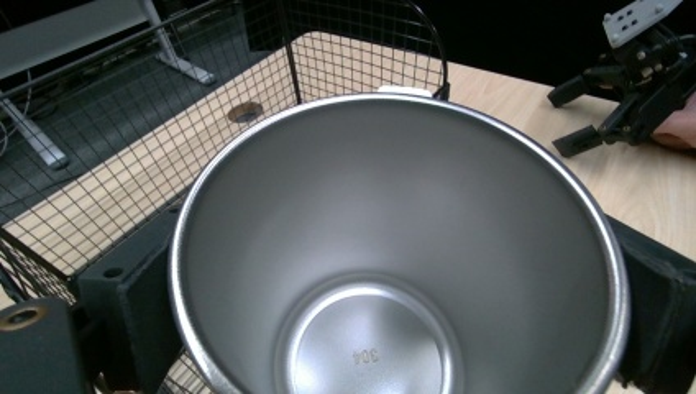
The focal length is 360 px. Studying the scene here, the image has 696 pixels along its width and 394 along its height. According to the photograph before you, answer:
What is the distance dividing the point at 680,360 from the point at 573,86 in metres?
0.453

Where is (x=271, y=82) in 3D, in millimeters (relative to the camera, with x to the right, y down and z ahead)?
(-116, -174, 540)

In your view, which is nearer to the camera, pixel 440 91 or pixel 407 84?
pixel 440 91

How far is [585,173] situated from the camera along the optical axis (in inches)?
14.58

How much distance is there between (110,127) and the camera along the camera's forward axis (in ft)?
5.272

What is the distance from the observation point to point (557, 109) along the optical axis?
45.0 centimetres

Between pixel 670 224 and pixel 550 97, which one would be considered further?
pixel 550 97

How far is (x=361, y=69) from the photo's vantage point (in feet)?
1.834

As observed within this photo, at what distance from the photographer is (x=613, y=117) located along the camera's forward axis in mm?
342

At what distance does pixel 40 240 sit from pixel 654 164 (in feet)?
1.993

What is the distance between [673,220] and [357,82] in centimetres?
40.3

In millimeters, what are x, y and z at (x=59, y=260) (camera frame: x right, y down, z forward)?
(-281, 61, 344)

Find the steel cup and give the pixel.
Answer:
(394, 247)

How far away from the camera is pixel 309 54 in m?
0.608

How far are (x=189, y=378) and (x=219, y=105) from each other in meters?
0.367

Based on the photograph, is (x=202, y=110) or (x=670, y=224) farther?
(x=202, y=110)

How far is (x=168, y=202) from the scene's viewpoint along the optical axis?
381 mm

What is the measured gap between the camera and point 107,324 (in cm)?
6.3
